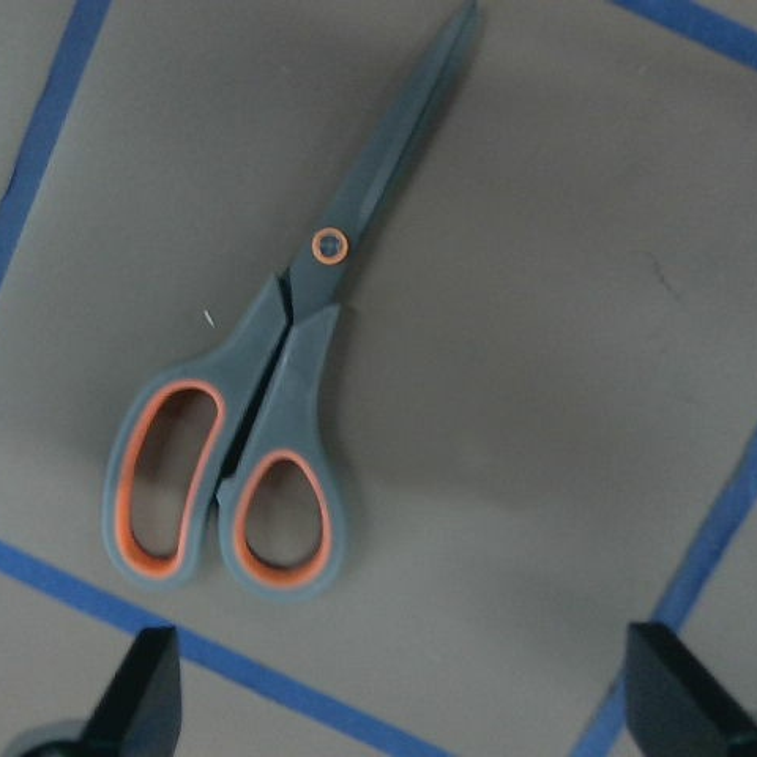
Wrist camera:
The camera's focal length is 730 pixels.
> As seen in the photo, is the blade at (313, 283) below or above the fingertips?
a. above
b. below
a.
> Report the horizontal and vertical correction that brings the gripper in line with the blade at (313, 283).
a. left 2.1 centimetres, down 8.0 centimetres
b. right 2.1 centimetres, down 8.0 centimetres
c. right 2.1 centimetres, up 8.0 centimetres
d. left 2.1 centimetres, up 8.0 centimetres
d.
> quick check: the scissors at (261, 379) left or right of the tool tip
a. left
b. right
a.
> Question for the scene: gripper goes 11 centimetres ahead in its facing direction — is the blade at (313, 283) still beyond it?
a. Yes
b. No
b.
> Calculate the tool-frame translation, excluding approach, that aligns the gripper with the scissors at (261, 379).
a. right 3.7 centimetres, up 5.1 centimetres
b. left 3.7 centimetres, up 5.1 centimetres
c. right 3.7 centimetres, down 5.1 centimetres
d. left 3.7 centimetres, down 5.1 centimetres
b.
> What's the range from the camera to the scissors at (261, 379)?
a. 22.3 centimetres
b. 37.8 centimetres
a.
